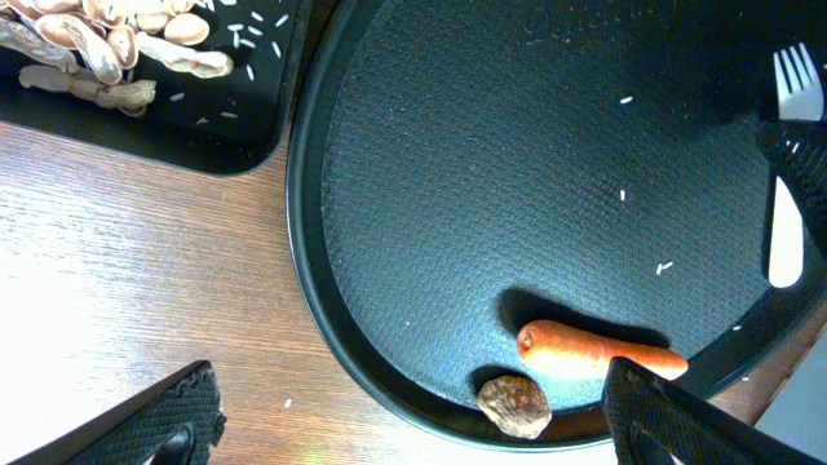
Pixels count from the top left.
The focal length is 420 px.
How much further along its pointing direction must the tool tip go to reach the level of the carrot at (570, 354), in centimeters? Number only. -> 13
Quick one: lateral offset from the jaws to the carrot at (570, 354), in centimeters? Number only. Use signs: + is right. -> 10
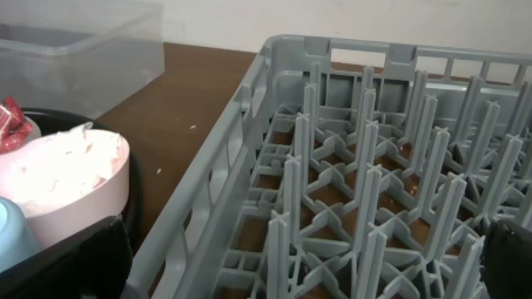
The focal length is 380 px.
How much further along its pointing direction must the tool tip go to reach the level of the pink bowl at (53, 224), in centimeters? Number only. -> 12
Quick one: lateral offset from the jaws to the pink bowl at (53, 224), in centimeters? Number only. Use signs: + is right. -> -17
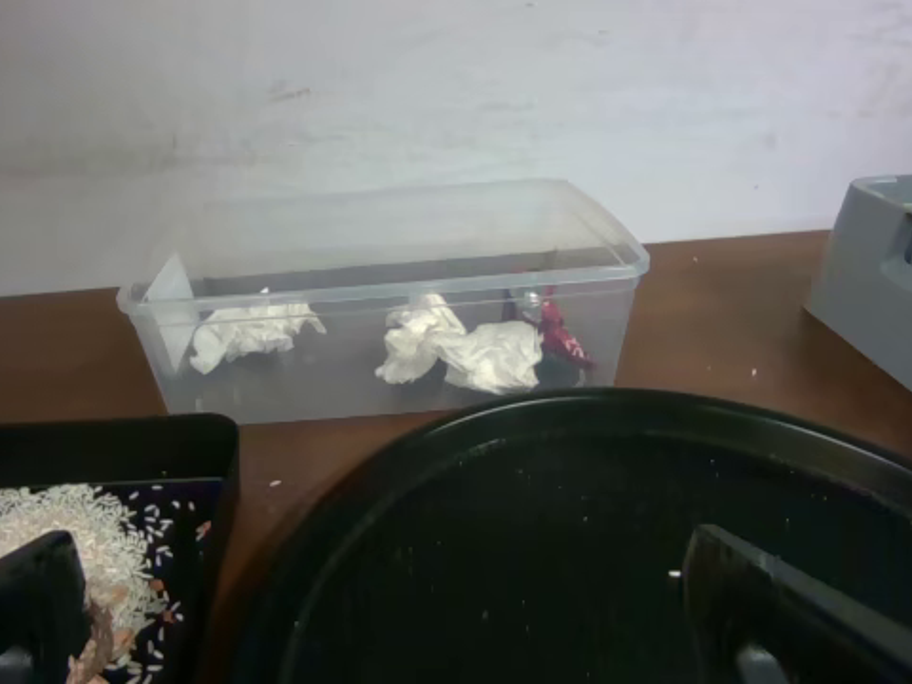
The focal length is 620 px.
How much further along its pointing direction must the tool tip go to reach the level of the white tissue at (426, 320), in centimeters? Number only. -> 26
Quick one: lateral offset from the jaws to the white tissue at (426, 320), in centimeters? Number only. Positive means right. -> 2
